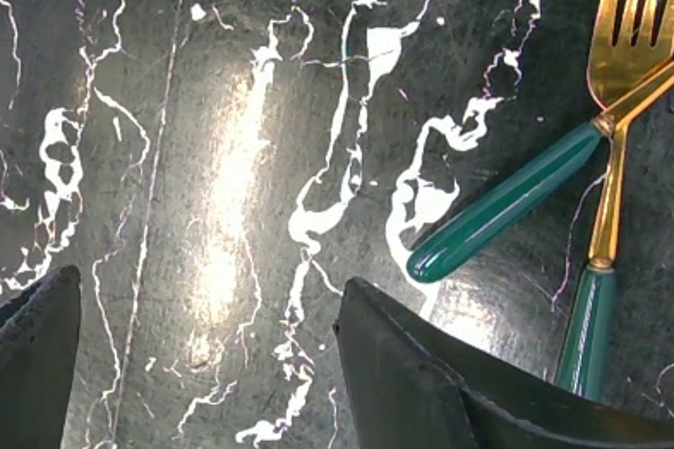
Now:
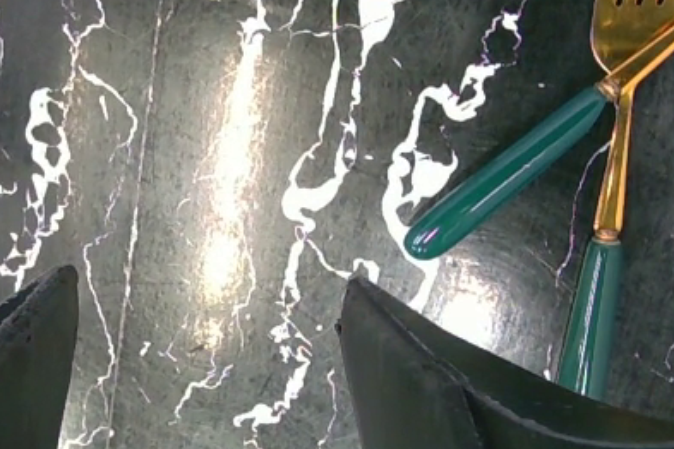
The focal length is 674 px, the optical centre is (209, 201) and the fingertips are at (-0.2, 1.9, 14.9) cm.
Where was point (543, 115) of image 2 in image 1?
[542, 147]
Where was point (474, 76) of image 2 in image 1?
[476, 108]
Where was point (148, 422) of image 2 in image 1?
[151, 436]
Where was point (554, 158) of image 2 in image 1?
[552, 189]
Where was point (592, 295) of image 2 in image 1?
[586, 321]
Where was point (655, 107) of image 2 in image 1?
[648, 142]
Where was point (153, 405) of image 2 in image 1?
[157, 419]
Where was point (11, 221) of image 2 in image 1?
[22, 237]
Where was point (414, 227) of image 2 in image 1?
[416, 251]
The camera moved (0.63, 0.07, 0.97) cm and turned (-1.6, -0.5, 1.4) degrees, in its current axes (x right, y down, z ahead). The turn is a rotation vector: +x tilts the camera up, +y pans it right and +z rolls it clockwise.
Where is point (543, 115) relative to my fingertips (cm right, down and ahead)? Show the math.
Match in image 1: (542, 147)
Lens distortion: small
Without the rotation = (542, 147) rotated by (1.6, 0.5, -1.4) degrees = (549, 119)
Shift in x = 549 - 543 = 6 px, too small to triangulate
Depth ≈ 22.9 cm
Right of the camera ≈ 11.5 cm
Down from the camera ≈ -2.9 cm
Offset = (right, down, depth) - fingertips = (11.5, -2.9, 22.9) - (-0.2, 1.9, 14.9) = (11.7, -4.8, 8.0) cm
Between the fingers? no
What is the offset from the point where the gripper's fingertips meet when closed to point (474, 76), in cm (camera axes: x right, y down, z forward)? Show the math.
Match in image 1: (476, 108)
Lens distortion: small
Without the rotation = (476, 108) rotated by (1.6, 0.5, -1.4) degrees = (481, 82)
Shift in x = 481 - 474 = 7 px, too small to triangulate
Depth ≈ 23.6 cm
Right of the camera = (x - centre x) * depth / focal length = (474 - 209) * 23.6 / 674 = 9.3 cm
Down from the camera = (y - centre y) * depth / focal length = (76 - 201) * 23.6 / 674 = -4.4 cm
Offset = (right, down, depth) - fingertips = (9.3, -4.4, 23.6) - (-0.2, 1.9, 14.9) = (9.5, -6.3, 8.7) cm
Between the fingers? no
